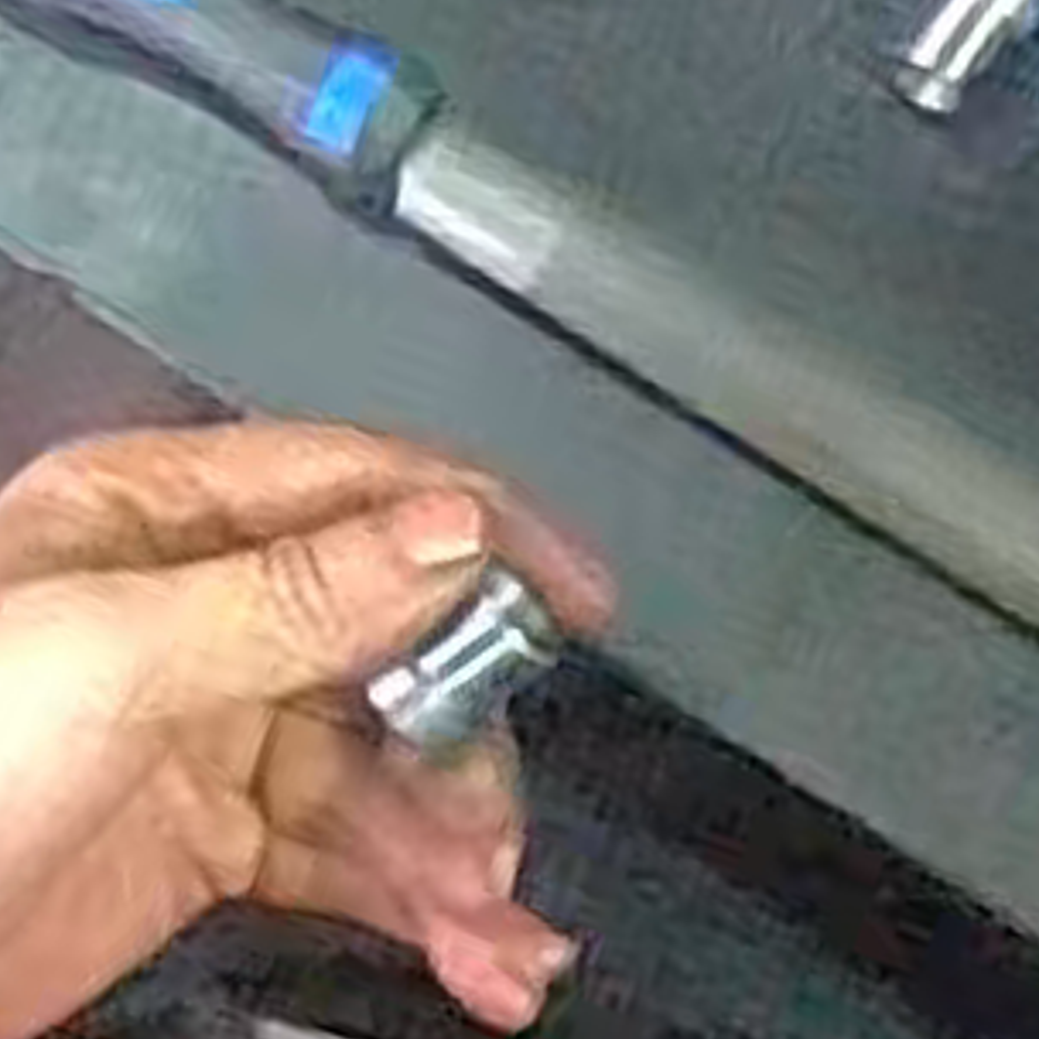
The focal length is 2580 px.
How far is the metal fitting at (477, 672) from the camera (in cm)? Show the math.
Opposite edges: (392, 738), (540, 596)
True size ~ 2.8 cm
Size in pixels = sqrt((540 - 392)**2 + (738 - 596)**2) = 205 px
Distance from the camera = focal length * true size / size in pixels = 2580 * 2.8 / 205 = 35.2 cm
